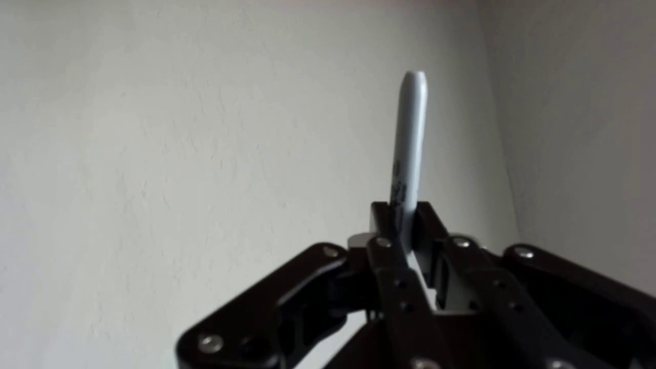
Which has the lower depth value, the marker located at (410, 132) or the spot at pixel (468, 210)? Answer in a sentence.
Answer:
The marker located at (410, 132) and the spot at pixel (468, 210) differ in depth, and the closer of them is the marker located at (410, 132).
Estimate the distance that separates the spot at pixel (20, 207) and the marker located at (410, 132). Report lengths in cm. Answer in a sentence.
Answer:
The direct distance between the spot at pixel (20, 207) and the marker located at (410, 132) works out to 33.5 cm.
What is the depth value of the spot at pixel (20, 207), in cm? Answer in a sentence.
Answer:
Relative to the camera, the spot at pixel (20, 207) sits at a depth of 31.2 cm.
Compute the depth of the spot at pixel (565, 104) in camera coordinates. Report lengths in cm. Answer in a sentence.
Answer:
Relative to the camera, the spot at pixel (565, 104) sits at a depth of 57.4 cm.
Of the spot at pixel (386, 106) and the spot at pixel (97, 220), which is a longer way from the camera? Answer in a sentence.
Answer:
Comparing the spot at pixel (386, 106) with the spot at pixel (97, 220), the object at greater depth is the spot at pixel (386, 106).
